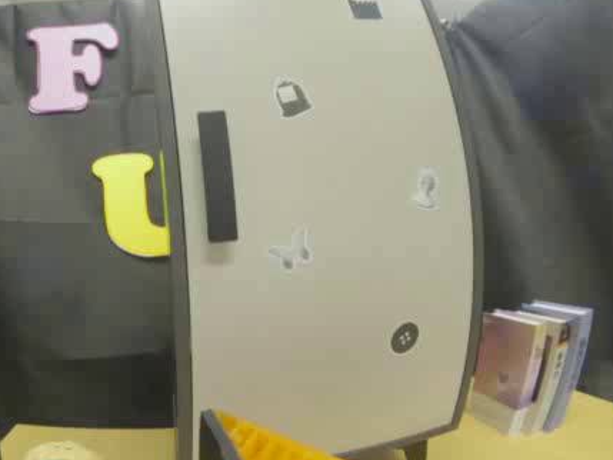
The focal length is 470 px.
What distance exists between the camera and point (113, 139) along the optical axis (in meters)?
0.842

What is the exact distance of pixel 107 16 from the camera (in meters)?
0.833

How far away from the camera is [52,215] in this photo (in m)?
0.789

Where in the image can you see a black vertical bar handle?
(217, 176)

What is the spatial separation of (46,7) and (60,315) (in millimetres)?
780

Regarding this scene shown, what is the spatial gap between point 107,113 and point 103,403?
70.3 centimetres

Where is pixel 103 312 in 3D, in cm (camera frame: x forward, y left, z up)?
(82.8, 38.5, -19.2)

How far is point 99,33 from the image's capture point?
32.32 inches

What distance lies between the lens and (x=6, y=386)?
763 mm

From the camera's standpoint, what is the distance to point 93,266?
82.1cm

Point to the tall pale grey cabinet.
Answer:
(315, 190)

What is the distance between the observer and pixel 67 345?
2.633ft

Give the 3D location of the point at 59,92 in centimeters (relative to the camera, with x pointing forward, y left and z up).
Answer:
(80.0, 49.2, 32.7)

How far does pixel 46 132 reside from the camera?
78.4 centimetres
